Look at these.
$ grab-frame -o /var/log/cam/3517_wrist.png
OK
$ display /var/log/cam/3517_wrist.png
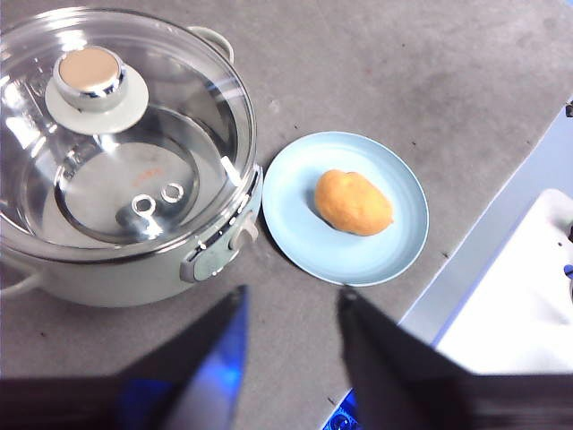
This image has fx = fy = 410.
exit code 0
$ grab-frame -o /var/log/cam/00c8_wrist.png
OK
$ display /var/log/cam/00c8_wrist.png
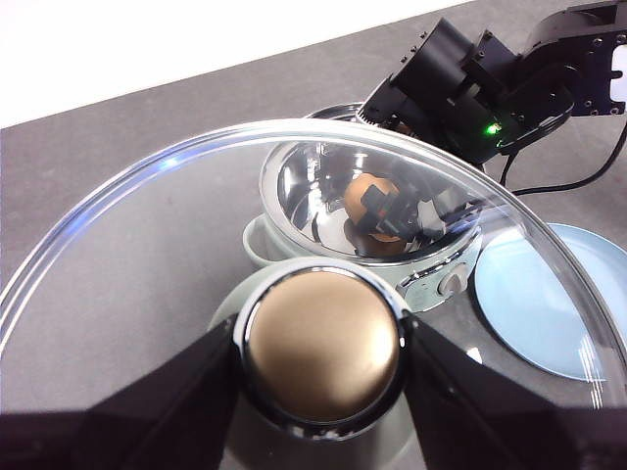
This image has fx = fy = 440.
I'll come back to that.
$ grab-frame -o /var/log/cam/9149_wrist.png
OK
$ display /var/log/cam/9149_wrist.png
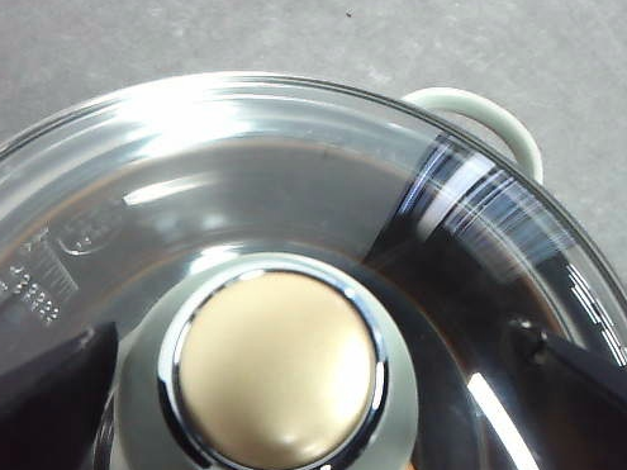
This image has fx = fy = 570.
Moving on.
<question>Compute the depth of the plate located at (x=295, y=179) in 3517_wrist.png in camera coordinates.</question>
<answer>Depth: 19.4 inches.</answer>
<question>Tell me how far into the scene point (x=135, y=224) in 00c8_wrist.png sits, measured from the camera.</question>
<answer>I'd estimate 24.2 inches.</answer>
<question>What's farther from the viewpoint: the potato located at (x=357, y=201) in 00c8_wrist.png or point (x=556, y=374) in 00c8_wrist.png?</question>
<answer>Point (x=556, y=374) in 00c8_wrist.png.</answer>
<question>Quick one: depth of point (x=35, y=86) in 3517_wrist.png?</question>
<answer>It's about 14.0 inches away.</answer>
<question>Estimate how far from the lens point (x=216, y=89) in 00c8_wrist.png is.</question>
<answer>Roughly 31.4 inches.</answer>
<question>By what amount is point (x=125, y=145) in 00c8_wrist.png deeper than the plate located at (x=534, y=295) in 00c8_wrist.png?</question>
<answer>My estimate is 7.9 inches.</answer>
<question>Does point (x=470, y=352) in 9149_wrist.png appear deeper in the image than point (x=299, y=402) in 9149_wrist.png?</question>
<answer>yes</answer>
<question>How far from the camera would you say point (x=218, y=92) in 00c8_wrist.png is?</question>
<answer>Estimated at 31.2 inches.</answer>
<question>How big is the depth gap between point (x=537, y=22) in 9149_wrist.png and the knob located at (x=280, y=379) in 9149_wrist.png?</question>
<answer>About 12.9 inches.</answer>
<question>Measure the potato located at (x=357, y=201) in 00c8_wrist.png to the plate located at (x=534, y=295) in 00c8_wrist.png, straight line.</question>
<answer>That's roughly 10.6 inches.</answer>
